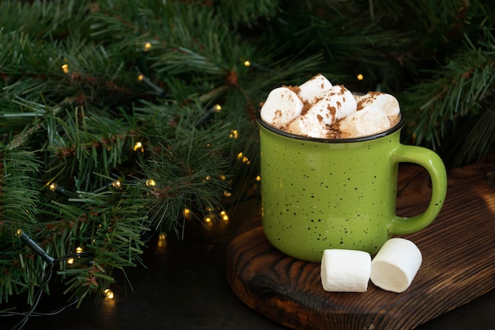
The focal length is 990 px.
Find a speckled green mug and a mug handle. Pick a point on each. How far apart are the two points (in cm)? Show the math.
Speckled green mug: at (338, 190), depth ≈ 61.2 cm
Mug handle: at (436, 187), depth ≈ 61.9 cm
Offset in the image plane ≈ 6.2 cm
Depth offset = 61.9 - 61.2 = 0.7 cm
Straight-line distance = √(offset in the image plane² + depth offset²) = √(6.2² + 0.7²) = 6.2 cm
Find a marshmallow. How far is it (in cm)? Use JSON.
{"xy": [395, 265], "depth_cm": 59.7}
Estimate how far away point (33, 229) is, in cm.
61.9
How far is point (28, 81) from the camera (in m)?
0.719
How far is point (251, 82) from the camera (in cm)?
73.9
